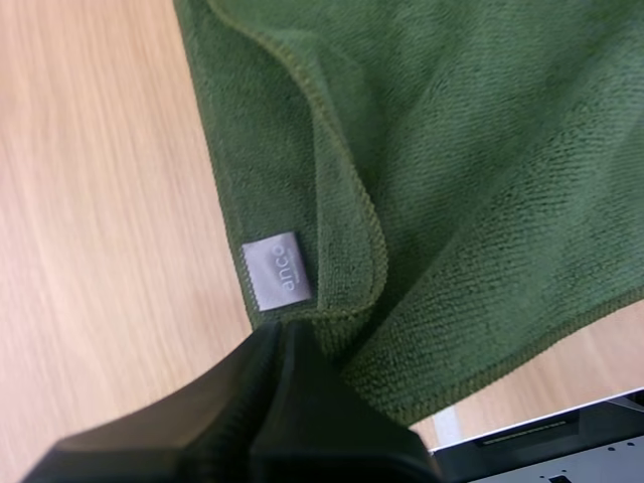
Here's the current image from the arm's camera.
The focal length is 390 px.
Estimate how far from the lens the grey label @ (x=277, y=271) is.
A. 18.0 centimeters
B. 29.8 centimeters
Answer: A
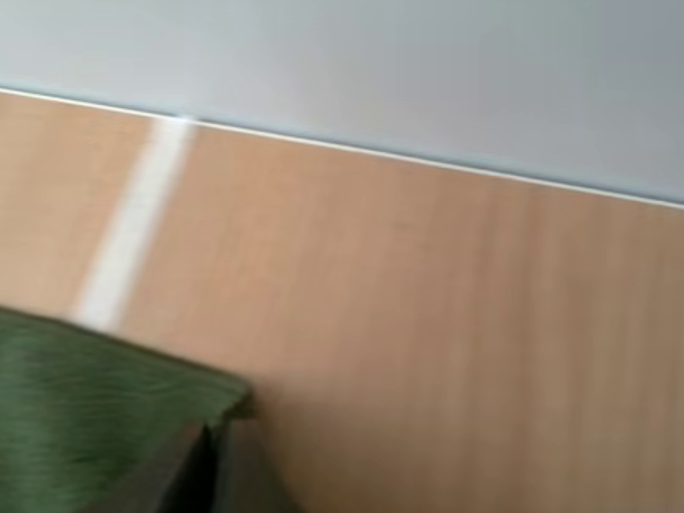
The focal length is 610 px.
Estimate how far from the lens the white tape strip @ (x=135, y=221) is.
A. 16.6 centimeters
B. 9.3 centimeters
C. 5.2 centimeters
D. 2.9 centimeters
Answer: A
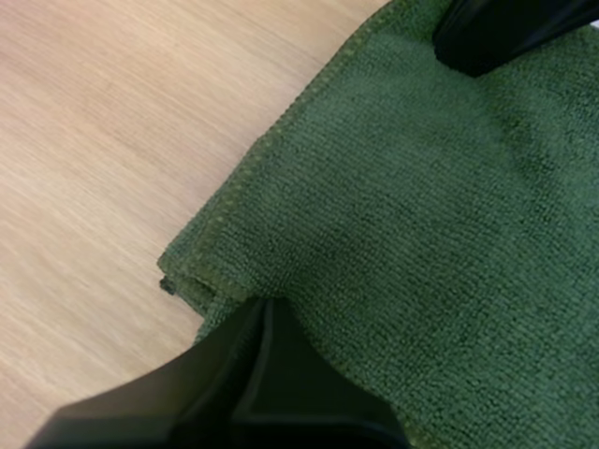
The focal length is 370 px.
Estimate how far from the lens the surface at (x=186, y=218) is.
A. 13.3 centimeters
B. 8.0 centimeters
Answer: A
